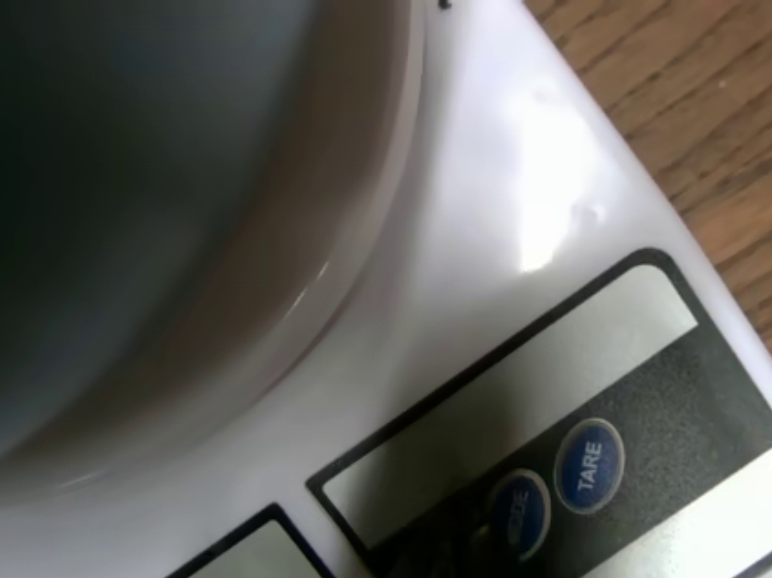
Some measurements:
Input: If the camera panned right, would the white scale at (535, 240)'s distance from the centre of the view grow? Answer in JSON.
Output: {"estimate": "no"}
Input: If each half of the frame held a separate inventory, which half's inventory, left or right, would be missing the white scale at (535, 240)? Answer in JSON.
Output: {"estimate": "left"}
